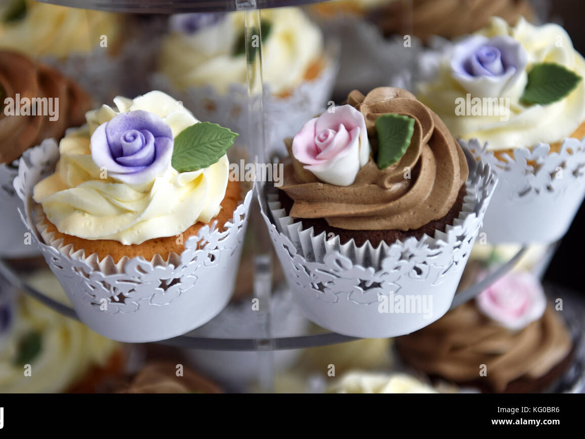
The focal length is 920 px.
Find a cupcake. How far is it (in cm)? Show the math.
Location: (376, 216)
Endpoints: (360, 336), (393, 89)
Size in the image = √((393 − 360)² + (336 − 89)²) = 249 px
True size ≈ 8.3 cm
Depth = focal length × true size ÷ size in the image = 920 × 8.3 ÷ 249 = 30.7 cm
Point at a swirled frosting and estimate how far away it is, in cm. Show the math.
Location: (122, 199)
Endpoints: (34, 194), (227, 177)
Size in the image = √((227 − 34)² + (194 − 177)²) = 194 px
True size ≈ 6.5 cm
Depth = focal length × true size ÷ size in the image = 920 × 6.5 ÷ 194 = 30.8 cm
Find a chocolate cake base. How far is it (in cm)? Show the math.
Location: (376, 234)
Endpoints: (296, 221), (451, 224)
Size in the image = √((451 − 296)² + (224 − 221)²) = 155 px
True size ≈ 5.2 cm
Depth = focal length × true size ÷ size in the image = 920 × 5.2 ÷ 155 = 30.9 cm
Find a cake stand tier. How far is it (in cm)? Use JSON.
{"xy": [228, 342], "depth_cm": 34.6}
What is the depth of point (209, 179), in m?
0.316
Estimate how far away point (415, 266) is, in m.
0.306
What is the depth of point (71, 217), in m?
0.311
